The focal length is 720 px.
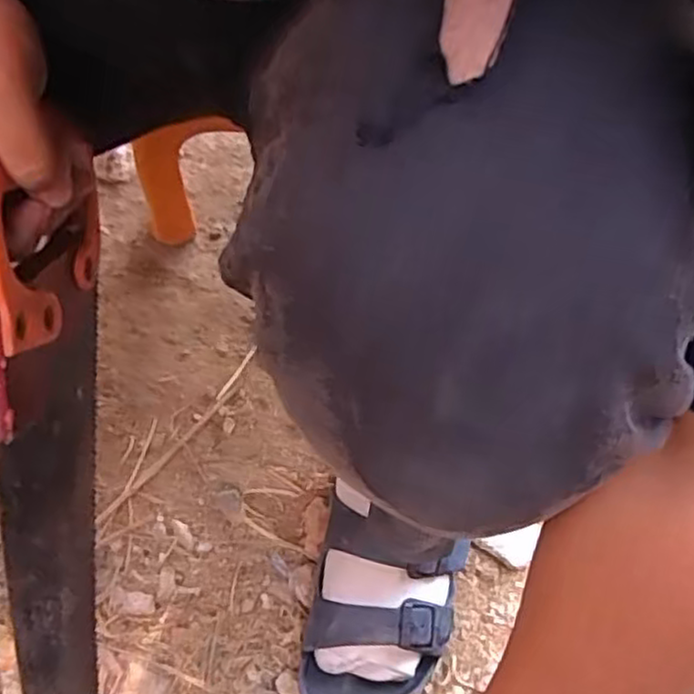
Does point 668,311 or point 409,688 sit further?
point 409,688

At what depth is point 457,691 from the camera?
552 millimetres

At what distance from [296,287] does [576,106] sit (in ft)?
0.283

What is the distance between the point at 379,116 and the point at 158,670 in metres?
0.481

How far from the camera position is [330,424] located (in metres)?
0.230

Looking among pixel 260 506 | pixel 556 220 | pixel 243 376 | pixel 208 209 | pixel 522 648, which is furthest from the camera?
pixel 208 209

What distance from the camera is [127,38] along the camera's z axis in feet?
1.462

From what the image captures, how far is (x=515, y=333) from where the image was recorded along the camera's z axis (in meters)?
0.189

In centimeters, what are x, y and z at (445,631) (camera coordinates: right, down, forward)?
(7.9, 22.7, 53.9)

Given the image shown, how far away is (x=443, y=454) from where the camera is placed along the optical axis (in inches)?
8.28

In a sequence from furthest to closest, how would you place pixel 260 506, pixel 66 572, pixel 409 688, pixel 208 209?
1. pixel 208 209
2. pixel 260 506
3. pixel 409 688
4. pixel 66 572

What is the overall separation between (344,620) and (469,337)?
1.302ft

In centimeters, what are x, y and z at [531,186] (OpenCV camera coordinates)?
(4.6, -3.8, 19.2)

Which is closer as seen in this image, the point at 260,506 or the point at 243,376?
the point at 260,506

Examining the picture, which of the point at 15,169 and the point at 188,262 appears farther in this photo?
the point at 188,262

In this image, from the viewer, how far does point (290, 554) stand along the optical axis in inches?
23.68

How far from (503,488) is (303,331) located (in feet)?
0.261

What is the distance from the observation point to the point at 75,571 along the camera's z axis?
15.73 inches

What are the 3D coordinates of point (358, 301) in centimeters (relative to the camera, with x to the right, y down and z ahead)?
(0.3, -1.0, 20.1)

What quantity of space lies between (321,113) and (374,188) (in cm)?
4.1

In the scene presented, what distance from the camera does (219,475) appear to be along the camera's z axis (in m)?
0.641

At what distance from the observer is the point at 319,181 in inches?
8.36

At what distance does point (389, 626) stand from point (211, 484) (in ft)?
0.699
